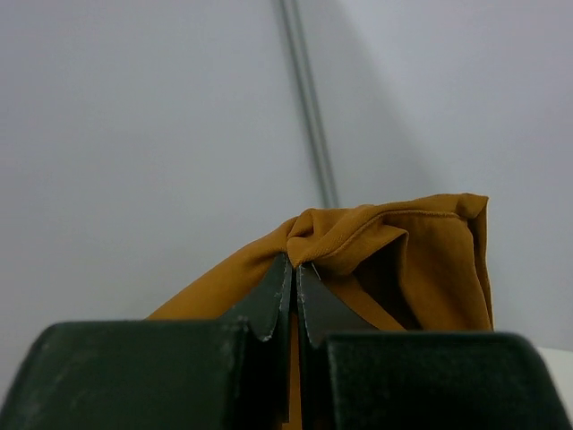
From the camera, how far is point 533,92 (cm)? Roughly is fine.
About 49 cm.
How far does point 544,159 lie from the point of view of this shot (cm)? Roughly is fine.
About 52 cm.
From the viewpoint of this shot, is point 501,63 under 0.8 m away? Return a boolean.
True
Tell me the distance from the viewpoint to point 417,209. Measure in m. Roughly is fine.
About 0.14 m.
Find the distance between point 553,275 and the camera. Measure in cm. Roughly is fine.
About 59 cm.
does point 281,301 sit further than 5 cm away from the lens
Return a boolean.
True
